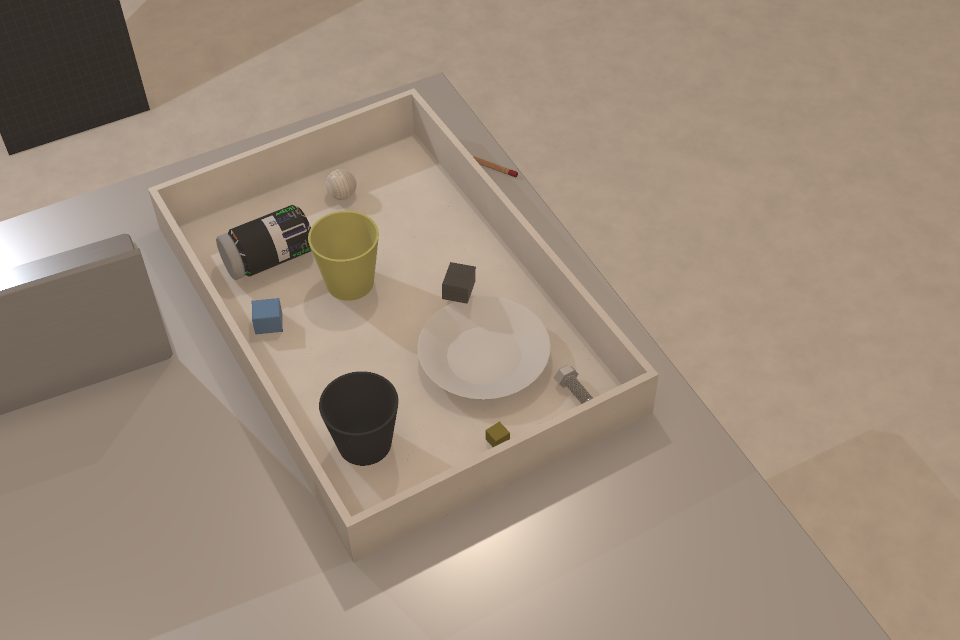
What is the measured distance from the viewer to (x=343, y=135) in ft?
5.81

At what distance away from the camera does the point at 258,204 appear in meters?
1.75

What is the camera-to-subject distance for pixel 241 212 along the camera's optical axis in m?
1.74

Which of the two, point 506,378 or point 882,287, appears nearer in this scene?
point 506,378

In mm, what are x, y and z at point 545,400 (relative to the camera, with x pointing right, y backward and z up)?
(79, -1521, -97)

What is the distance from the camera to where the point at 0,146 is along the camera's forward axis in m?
2.85

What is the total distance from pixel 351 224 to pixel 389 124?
24.2 centimetres

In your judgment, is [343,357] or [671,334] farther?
[671,334]

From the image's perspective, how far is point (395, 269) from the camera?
1665 millimetres

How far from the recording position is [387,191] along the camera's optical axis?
1.76 metres

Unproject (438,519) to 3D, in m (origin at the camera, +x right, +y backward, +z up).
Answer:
(-0.047, -1.417, -0.224)

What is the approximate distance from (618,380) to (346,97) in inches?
63.01

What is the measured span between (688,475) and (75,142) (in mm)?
1913

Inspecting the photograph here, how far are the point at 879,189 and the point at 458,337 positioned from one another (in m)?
1.47

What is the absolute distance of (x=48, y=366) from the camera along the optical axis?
4.876ft

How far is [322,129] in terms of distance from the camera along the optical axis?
174.4 cm

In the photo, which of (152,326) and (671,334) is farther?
(671,334)
